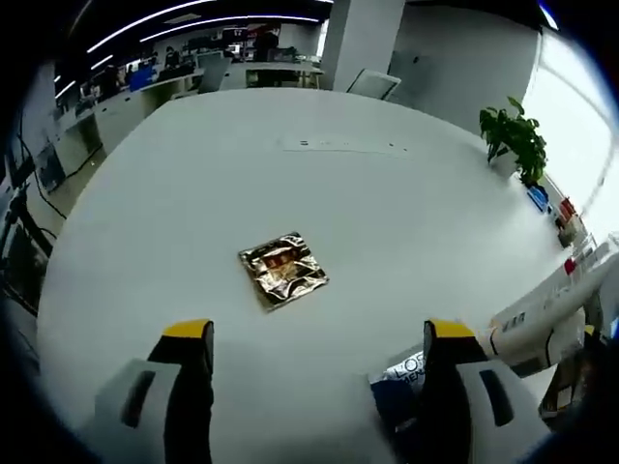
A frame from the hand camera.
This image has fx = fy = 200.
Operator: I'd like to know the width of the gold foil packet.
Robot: approximately 2.3 in
